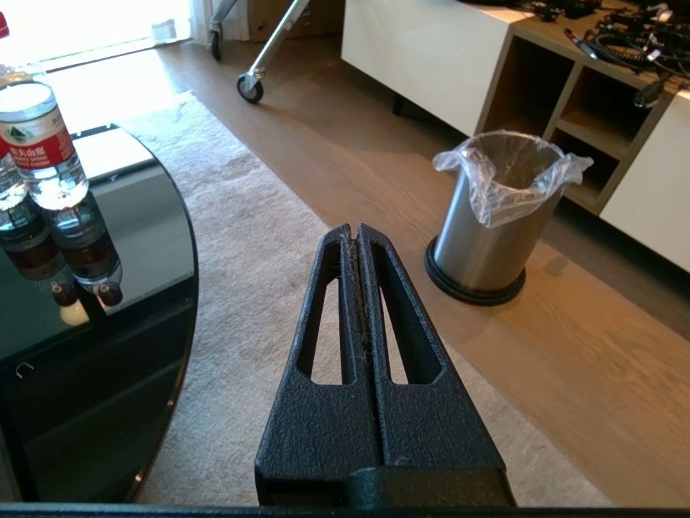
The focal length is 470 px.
Relative to the camera, the trash bin @ (x=493, y=215) sits at a depth of 80 centimeters.
The camera's distance to the point at (x=222, y=179) comes out to 130 centimeters.
The distance between the lens and the point at (x=120, y=287) is 45 centimeters.
In terms of distance to the camera, between the point at (x=174, y=99) and the point at (x=52, y=285) the larger belongs to the point at (x=174, y=99).
The point at (x=407, y=51) appears at a camera distance of 139 centimeters.
